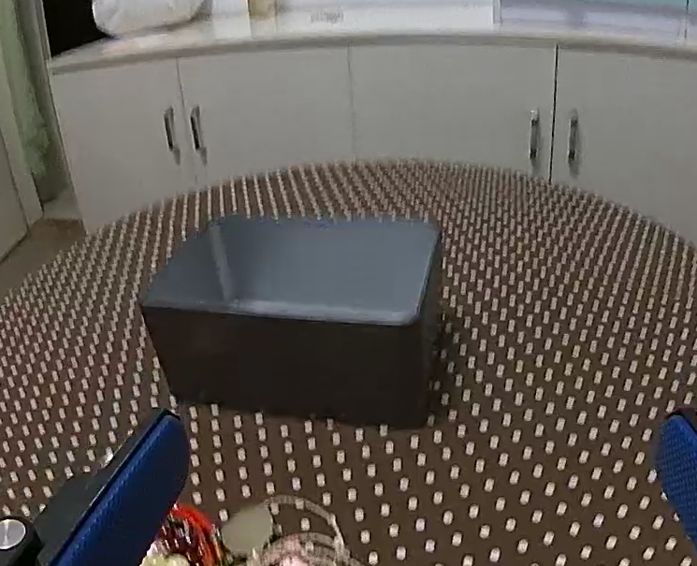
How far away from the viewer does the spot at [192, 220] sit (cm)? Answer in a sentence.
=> Measured from the camera, the spot at [192, 220] is 50.1 centimetres away.
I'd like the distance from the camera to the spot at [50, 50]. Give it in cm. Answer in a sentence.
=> The z-distance from the camera to the spot at [50, 50] is 222.5 centimetres.
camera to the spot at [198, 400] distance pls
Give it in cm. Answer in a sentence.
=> From where the picture was taken, the spot at [198, 400] is about 30.4 centimetres away.
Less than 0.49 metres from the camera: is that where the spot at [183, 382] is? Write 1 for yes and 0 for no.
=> 1
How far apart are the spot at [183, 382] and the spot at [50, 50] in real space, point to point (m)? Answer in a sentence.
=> A straight line from the spot at [183, 382] to the spot at [50, 50] would be 2.555 metres long.
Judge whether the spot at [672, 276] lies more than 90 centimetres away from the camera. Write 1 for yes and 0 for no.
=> 0
